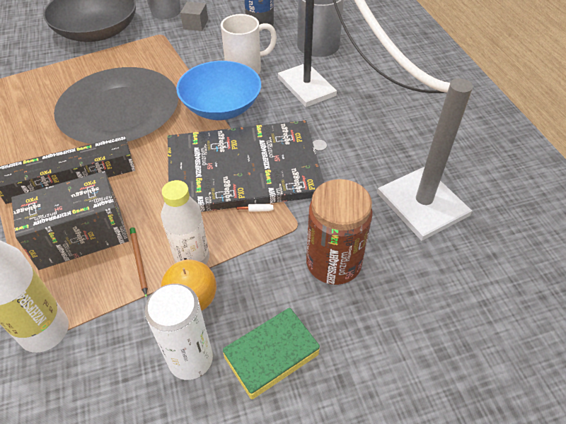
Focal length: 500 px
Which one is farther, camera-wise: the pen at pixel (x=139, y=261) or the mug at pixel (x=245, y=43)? Probably the mug.
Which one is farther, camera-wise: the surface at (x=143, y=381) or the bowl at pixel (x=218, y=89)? Probably the bowl at pixel (x=218, y=89).
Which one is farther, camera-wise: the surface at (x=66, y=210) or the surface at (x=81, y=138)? Probably the surface at (x=81, y=138).
